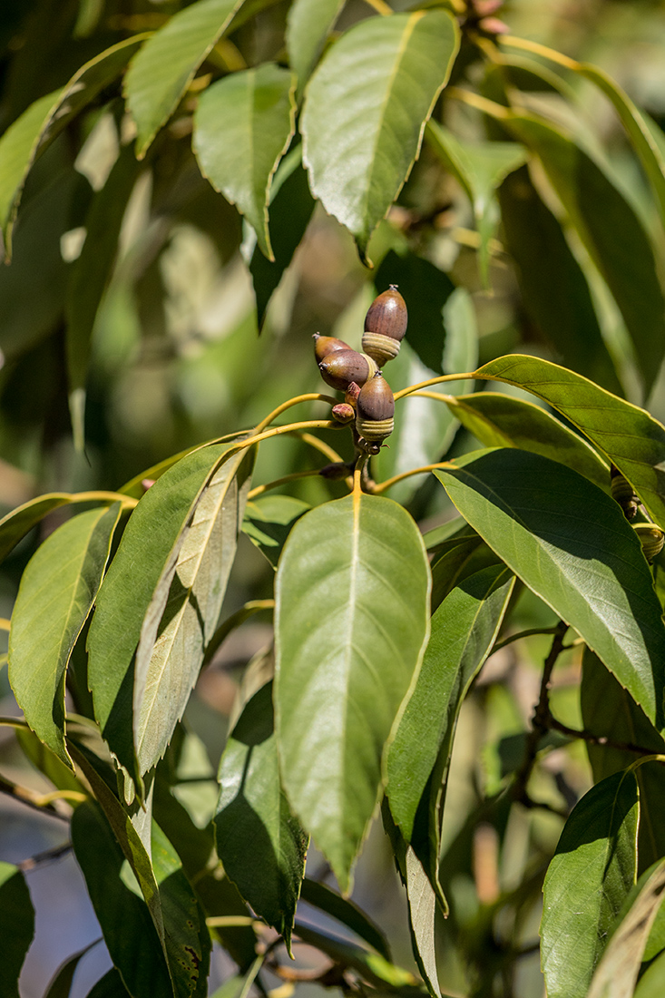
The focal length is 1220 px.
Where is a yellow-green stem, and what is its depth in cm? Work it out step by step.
Location: (294, 402)
Opposite edges: (254, 429), (330, 396)
Span in pixels = sqrt((330 - 254)**2 + (429 - 396)**2) = 83 px
Physical span ~ 2.2 cm
Distance from the camera = focal length * physical span / span in pixels = 1220 * 2.2 / 83 = 32.3 cm
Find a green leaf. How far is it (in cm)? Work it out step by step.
Location: (347, 660)
Opposite edges: (344, 890), (361, 495)
Span in pixels = sqrt((361 - 344)**2 + (890 - 495)**2) = 395 px
Physical span ~ 8.5 cm
Distance from the camera = focal length * physical span / span in pixels = 1220 * 8.5 / 395 = 26.3 cm
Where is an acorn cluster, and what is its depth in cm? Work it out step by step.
Location: (366, 370)
Opposite edges: (359, 448), (391, 285)
Span in pixels = sqrt((391 - 359)**2 + (448 - 285)**2) = 166 px
Physical span ~ 4.2 cm
Distance from the camera = focal length * physical span / span in pixels = 1220 * 4.2 / 166 = 30.9 cm
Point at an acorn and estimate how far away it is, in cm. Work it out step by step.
Location: (386, 326)
Opposite edges: (378, 366), (395, 285)
Span in pixels = sqrt((395 - 378)**2 + (366 - 285)**2) = 83 px
Physical span ~ 2.1 cm
Distance from the camera = focal length * physical span / span in pixels = 1220 * 2.1 / 83 = 30.9 cm
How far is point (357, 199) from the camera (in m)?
0.340
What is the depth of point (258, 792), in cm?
32.5
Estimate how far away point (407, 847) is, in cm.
28.8
